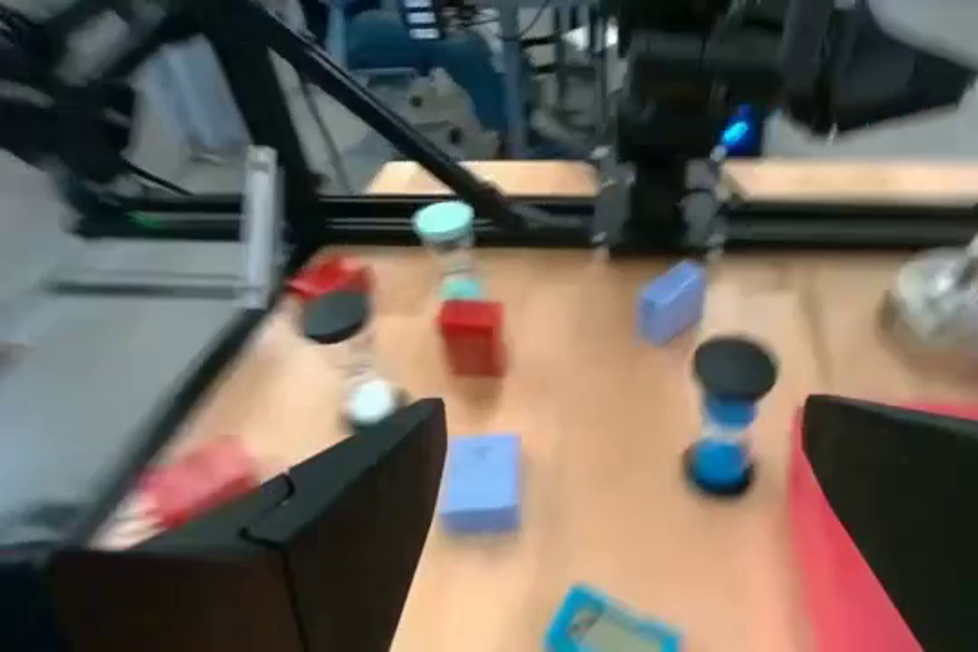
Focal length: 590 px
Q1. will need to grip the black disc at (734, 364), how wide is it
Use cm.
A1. It measures about 4.4 cm.

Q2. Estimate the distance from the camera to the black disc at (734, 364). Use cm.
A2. I'd say 32.1 cm.

